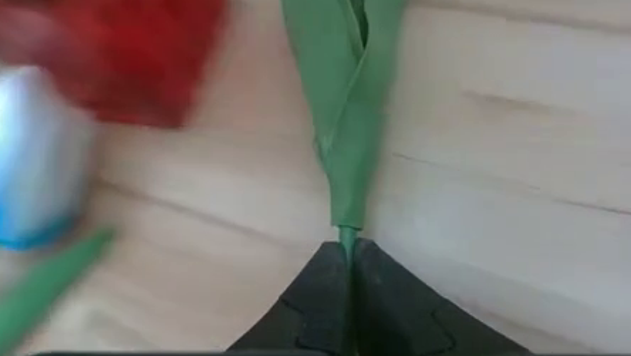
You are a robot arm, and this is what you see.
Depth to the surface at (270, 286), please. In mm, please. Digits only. 115
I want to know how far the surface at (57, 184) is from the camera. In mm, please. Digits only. 131
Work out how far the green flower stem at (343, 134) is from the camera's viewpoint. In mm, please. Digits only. 119
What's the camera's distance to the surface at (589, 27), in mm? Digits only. 118
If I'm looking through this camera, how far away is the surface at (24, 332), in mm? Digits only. 127
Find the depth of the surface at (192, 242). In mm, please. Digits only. 125
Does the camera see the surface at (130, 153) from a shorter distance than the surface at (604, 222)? No
